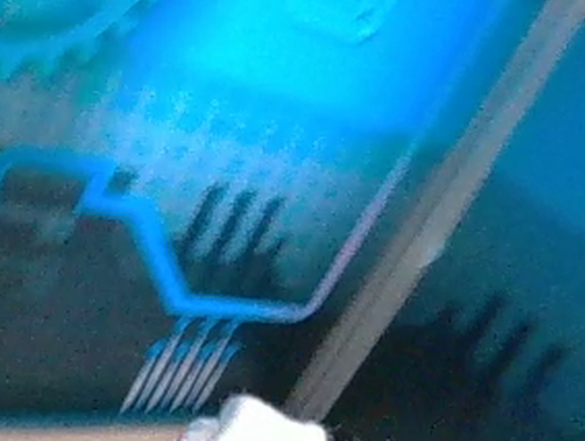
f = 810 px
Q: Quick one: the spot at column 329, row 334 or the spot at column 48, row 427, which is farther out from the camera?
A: The spot at column 329, row 334
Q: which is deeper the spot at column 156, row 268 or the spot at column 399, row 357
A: The spot at column 399, row 357
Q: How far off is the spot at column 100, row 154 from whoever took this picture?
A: 69.9cm
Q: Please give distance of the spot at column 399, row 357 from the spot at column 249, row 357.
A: 18.9cm
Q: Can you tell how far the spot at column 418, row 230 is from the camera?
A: 100.4cm
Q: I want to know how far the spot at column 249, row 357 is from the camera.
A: 99.9cm
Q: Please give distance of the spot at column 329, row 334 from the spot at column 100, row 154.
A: 47.3cm
